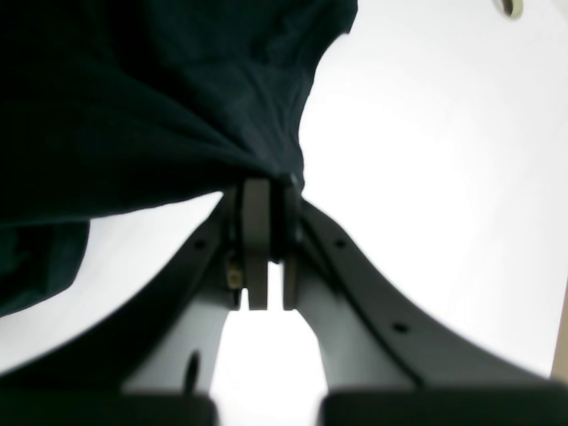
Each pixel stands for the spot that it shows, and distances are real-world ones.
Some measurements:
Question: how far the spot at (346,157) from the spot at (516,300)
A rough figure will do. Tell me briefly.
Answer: About 27 cm, straight-line.

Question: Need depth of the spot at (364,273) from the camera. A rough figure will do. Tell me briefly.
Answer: Looks like 7 cm.

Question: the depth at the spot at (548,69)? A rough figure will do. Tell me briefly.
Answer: Somewhere near 44 cm.

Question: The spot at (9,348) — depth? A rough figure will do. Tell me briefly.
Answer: Roughly 18 cm.

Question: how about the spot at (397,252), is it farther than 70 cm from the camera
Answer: no

